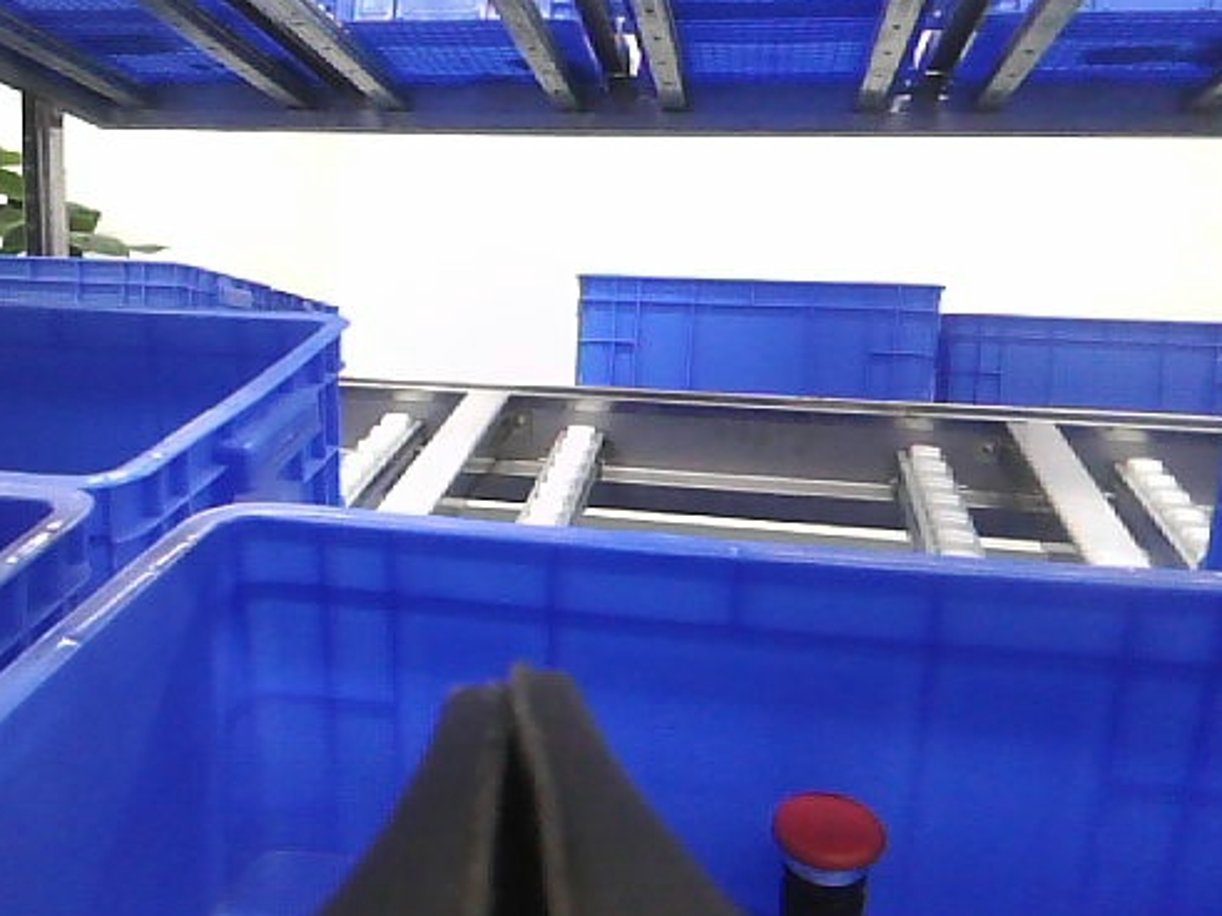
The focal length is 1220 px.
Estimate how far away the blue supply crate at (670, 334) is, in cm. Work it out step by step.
Actual size ≈ 43.8 cm
Edges: (581, 330), (937, 343)
Size in the image = sqrt((937 - 581)^2 + (343 - 330)^2) = 356 px
Distance = focal length * actual size / size in the image = 1220 * 43.8 / 356 = 150.1 cm
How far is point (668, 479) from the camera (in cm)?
113.3
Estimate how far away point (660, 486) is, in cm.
112.4
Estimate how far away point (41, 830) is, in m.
0.38
